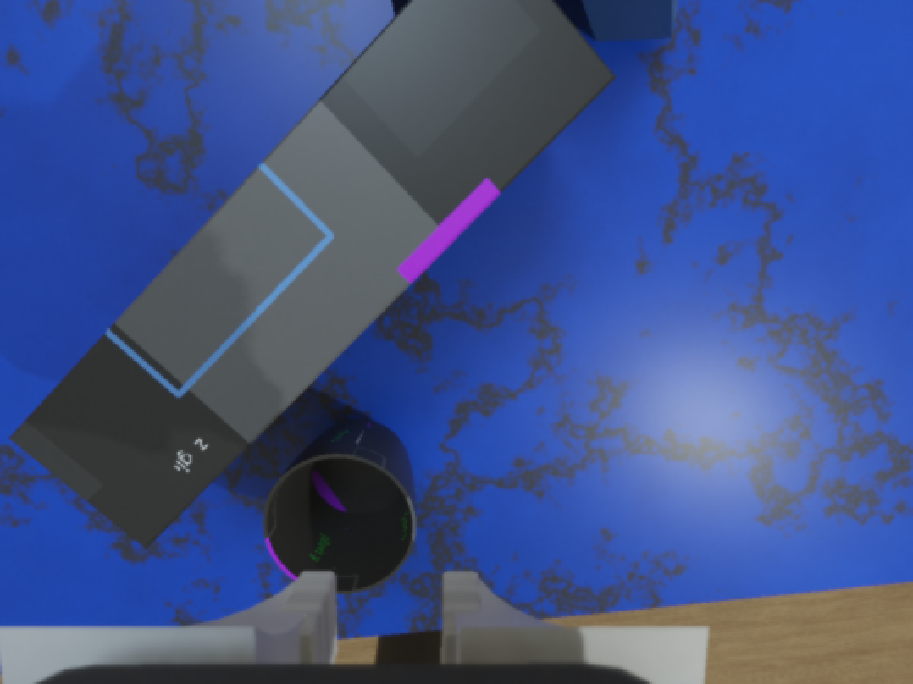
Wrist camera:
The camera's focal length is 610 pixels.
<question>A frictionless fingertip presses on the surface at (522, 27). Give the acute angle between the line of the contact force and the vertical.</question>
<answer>0 deg</answer>
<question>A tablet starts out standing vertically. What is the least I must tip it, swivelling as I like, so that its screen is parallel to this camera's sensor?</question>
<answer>81 deg</answer>
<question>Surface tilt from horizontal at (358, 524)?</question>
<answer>83 deg</answer>
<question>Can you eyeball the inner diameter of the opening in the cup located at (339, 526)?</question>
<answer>5.3 cm</answer>
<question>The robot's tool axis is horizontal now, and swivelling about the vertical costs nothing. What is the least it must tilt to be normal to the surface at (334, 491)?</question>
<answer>89 deg</answer>
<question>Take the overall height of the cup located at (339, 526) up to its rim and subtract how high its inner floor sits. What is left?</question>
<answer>6.0 cm</answer>
